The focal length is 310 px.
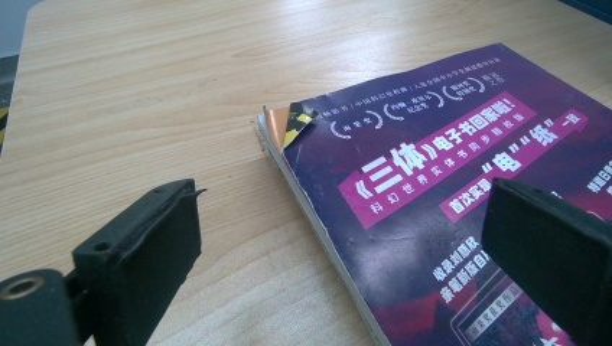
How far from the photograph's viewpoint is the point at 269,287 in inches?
5.63

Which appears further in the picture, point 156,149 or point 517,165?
point 156,149

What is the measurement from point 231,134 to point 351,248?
0.115m

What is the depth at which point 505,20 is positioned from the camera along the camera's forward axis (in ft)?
0.953

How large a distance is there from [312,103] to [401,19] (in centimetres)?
17.9

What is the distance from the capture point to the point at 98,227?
6.37 inches

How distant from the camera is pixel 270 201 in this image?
0.171m

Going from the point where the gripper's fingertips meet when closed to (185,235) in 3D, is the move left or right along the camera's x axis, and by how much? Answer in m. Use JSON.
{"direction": "left", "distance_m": 0.042}

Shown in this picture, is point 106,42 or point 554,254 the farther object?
point 106,42

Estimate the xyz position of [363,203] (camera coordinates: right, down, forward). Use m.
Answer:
(0.025, 0.014, 0.138)

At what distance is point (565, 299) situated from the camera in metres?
0.066

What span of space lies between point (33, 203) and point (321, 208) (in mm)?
160

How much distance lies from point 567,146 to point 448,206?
0.082m

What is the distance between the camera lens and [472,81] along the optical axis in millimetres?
195

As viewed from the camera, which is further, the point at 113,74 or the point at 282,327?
the point at 113,74

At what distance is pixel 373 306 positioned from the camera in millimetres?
113

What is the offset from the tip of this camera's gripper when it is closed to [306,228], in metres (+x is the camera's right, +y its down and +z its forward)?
(-0.009, 0.021, 0.048)

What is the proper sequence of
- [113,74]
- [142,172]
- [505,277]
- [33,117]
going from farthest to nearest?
[113,74], [33,117], [142,172], [505,277]

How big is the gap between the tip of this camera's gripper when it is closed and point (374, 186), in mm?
37

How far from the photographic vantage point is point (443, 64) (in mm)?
204

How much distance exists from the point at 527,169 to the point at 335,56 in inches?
6.38

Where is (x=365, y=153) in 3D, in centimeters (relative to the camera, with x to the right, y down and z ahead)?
(2.9, -1.0, 15.5)

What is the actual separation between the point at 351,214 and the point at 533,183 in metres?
0.090

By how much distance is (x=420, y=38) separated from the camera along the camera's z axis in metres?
0.271

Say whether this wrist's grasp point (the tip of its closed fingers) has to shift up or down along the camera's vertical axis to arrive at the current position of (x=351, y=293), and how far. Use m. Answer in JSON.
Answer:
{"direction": "down", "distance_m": 0.042}

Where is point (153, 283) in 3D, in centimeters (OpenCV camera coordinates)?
(-3.4, 2.5, 7.0)

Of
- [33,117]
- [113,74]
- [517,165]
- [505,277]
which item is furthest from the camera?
[113,74]
